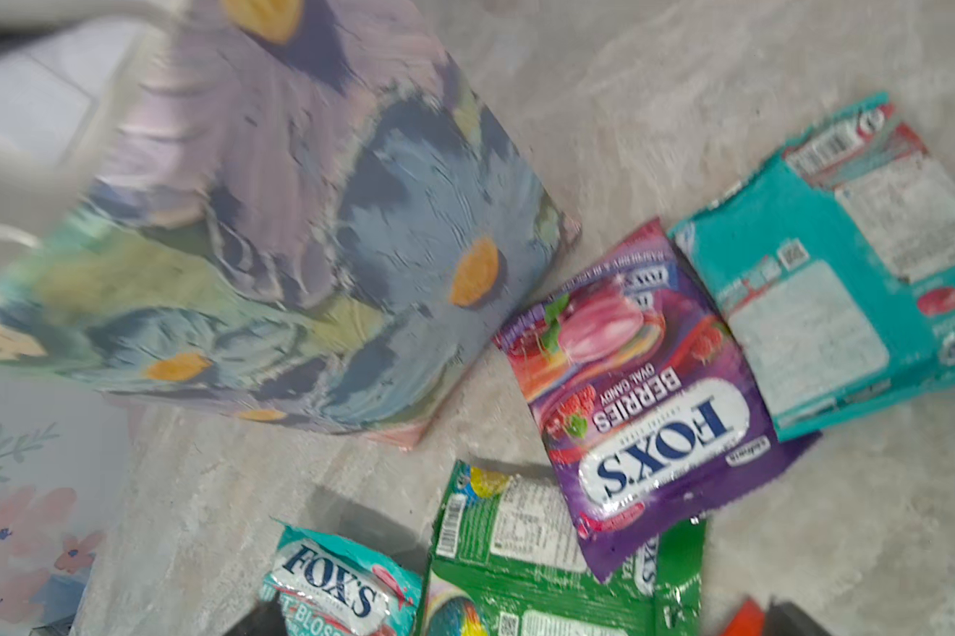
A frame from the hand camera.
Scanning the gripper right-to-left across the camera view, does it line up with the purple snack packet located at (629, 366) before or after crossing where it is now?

before

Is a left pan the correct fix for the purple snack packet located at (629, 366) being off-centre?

no

